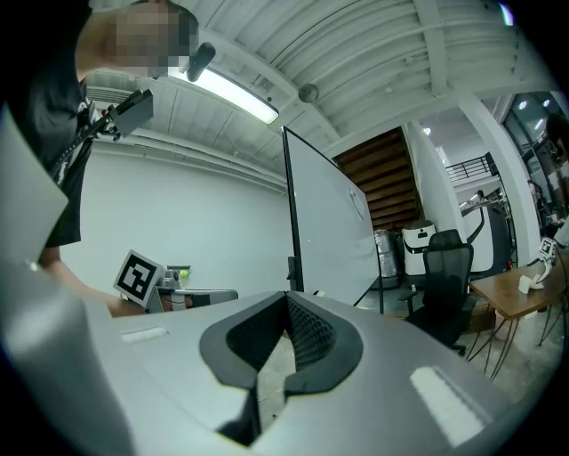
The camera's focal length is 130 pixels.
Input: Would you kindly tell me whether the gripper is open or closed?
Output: The gripper is open.
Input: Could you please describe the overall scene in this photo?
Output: This is a wide, fisheye view of an indoor workspace with white walls and a white beamed ceiling, seen past a gripper in the foreground. A person in dark clothing stands on the left, and a large whiteboard stands near the middle. On the right there are a black office chair and a wooden-topped table.
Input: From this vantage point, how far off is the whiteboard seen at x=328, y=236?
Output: Approximately 0.55 meters.
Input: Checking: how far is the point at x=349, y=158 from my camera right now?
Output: Approximately 2.05 meters.
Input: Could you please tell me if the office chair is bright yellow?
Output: No, it is black.
